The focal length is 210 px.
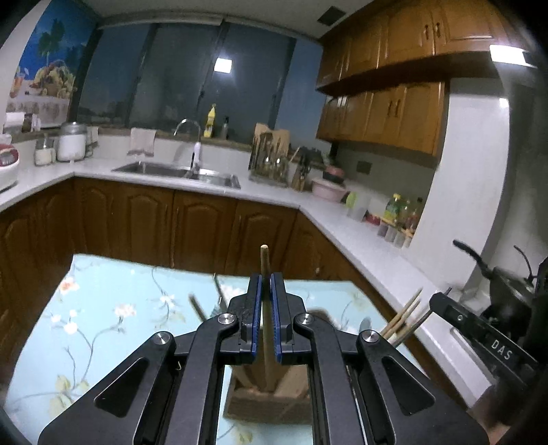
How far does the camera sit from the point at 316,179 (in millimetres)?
1559

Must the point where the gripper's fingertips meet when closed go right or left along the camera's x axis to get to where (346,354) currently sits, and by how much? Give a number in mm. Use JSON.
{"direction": "right", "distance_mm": 29}

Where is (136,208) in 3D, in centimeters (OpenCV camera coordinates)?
(-72.2, -9.3, 104.0)

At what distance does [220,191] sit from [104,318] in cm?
90.4

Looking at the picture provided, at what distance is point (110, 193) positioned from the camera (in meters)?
0.972

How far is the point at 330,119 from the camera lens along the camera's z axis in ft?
4.831

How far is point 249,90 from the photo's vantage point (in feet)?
5.056

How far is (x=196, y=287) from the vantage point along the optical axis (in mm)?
441

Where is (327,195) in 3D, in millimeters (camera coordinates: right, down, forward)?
(478, -215, 1517)

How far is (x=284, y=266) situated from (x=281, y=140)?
0.882 meters

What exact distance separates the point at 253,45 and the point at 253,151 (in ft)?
3.553

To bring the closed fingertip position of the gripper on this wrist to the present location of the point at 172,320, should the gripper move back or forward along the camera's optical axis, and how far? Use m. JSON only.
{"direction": "forward", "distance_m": 0.206}

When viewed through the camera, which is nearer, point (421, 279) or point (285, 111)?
point (421, 279)

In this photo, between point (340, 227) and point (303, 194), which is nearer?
point (340, 227)

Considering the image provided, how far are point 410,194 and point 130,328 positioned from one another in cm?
135.9

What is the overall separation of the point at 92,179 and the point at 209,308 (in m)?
1.112

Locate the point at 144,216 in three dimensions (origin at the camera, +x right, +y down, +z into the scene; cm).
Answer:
(-68.2, -4.7, 106.9)

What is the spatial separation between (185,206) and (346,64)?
1.401m

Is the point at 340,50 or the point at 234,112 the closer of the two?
the point at 340,50

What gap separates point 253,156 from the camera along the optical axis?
1.425m

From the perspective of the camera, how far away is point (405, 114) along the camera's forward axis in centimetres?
74.7

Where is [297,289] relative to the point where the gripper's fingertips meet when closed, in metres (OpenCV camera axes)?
(0.087, 0.130, 0.388)

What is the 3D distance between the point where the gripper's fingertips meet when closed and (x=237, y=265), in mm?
1211

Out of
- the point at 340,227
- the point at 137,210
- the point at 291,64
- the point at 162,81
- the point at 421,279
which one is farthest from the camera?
the point at 291,64

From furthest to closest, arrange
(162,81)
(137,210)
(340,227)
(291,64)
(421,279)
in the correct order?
1. (291,64)
2. (162,81)
3. (137,210)
4. (340,227)
5. (421,279)

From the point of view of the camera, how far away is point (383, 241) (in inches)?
36.65

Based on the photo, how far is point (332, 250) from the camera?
0.836 m
